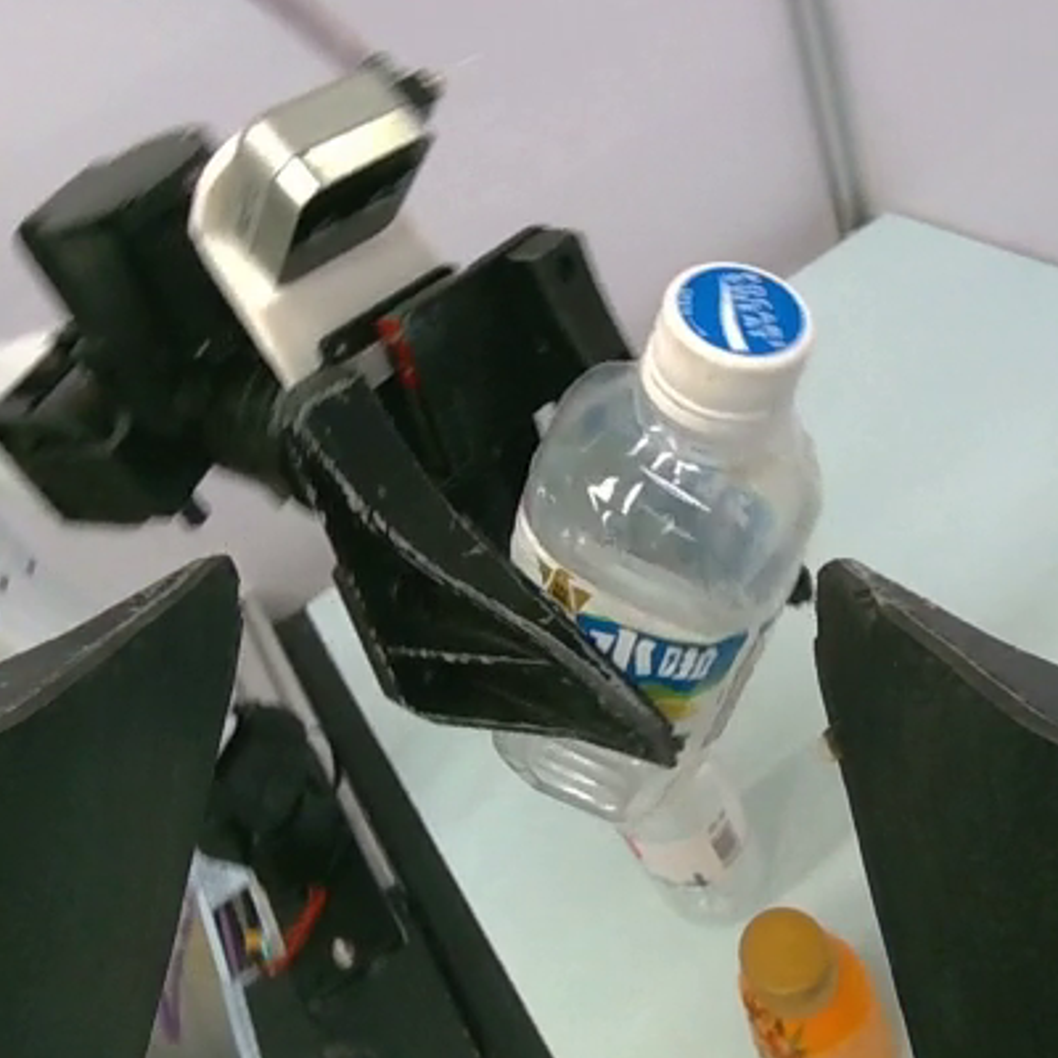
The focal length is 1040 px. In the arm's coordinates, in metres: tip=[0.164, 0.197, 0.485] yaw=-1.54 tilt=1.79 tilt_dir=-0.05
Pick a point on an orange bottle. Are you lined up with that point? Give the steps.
Orange bottle: pixel (813, 1006)
Going straight down, the gripper lands: below the image
Error right in the image ≈ -0.013 m
Error up in the image ≈ 0.100 m
Image right, in the arm's axes = (cos(yaw), sin(yaw)) = (cos(-1.54), sin(-1.54)) = (0.031, -1.000)
Image up, in the arm's axes = (-sin(yaw), cos(yaw)) = (1.000, 0.031)
Move = error right × image right + error up × image up = -0.013 × (0.031, -1.000) + 0.100 × (1.000, 0.031) = (0.100, 0.016) m
New position = tip + move = (0.164, 0.197) + (0.100, 0.016) = (0.264, 0.213) m
Distance to move = √(0.100² + 0.016²) = 0.101 m
Lined up (within 0.02 m)? 0.101 ≥ 0.02, so no
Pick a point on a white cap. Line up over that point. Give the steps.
White cap: pixel (728, 345)
Going straight down, the gripper lands: below the image
Error right in the image ≈ 0.037 m
Error up in the image ≈ 0.057 m
Image right, in the arm's axes = (cos(yaw), sin(yaw)) = (cos(-1.54), sin(-1.54)) = (0.031, -1.000)
Image up, in the arm's axes = (-sin(yaw), cos(yaw)) = (1.000, 0.031)
Move = error right × image right + error up × image up = 0.037 × (0.031, -1.000) + 0.057 × (1.000, 0.031) = (0.058, -0.035) m
New position = tip + move = (0.164, 0.197) + (0.058, -0.035) = (0.222, 0.162) m
Distance to move = √(0.058² + (-0.035)²) = 0.068 m
Already lined up (within 0.02 m)? 0.068 ≥ 0.02, so no
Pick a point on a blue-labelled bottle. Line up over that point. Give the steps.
Blue-labelled bottle: pixel (670, 503)
Going straight down, the gripper lands: below the image
Error right in the image ≈ 0.015 m
Error up in the image ≈ 0.059 m
Image right, in the arm's axes = (cos(yaw), sin(yaw)) = (cos(-1.54), sin(-1.54)) = (0.031, -1.000)
Image up, in the arm's axes = (-sin(yaw), cos(yaw)) = (1.000, 0.031)
Move = error right × image right + error up × image up = 0.015 × (0.031, -1.000) + 0.059 × (1.000, 0.031) = (0.059, -0.013) m
New position = tip + move = (0.164, 0.197) + (0.059, -0.013) = (0.223, 0.184) m
Distance to move = √(0.059² + (-0.013)²) = 0.060 m
Already lined up (within 0.02 m)? 0.060 ≥ 0.02, so no
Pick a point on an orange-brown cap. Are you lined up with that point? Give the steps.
Orange-brown cap: pixel (781, 948)
Going straight down, the gripper lands: below the image
Error right in the image ≈ -0.020 m
Error up in the image ≈ 0.121 m
Image right, in the arm's axes = (cos(yaw), sin(yaw)) = (cos(-1.54), sin(-1.54)) = (0.031, -1.000)
Image up, in the arm's axes = (-sin(yaw), cos(yaw)) = (1.000, 0.031)
Move = error right × image right + error up × image up = -0.020 × (0.031, -1.000) + 0.121 × (1.000, 0.031) = (0.120, 0.024) m
New position = tip + move = (0.164, 0.197) + (0.120, 0.024) = (0.284, 0.221) m
Distance to move = √(0.120² + 0.024²) = 0.122 m
Lined up (within 0.02 m)? 0.122 ≥ 0.02, so no
